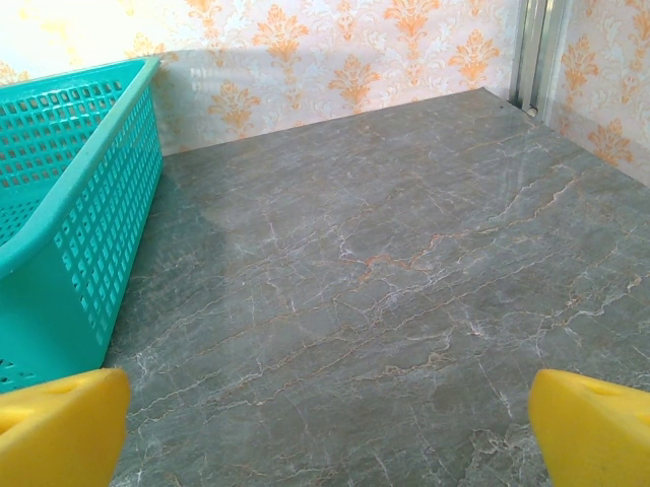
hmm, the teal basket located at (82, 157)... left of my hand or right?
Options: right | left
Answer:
left
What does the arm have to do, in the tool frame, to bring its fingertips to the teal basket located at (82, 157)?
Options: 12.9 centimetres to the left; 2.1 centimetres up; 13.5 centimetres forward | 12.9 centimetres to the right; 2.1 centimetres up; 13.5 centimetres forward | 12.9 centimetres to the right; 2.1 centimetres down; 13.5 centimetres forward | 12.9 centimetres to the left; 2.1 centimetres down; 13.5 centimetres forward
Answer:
12.9 centimetres to the left; 2.1 centimetres up; 13.5 centimetres forward
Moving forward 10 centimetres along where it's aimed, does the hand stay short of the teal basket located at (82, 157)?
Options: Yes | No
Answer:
Yes
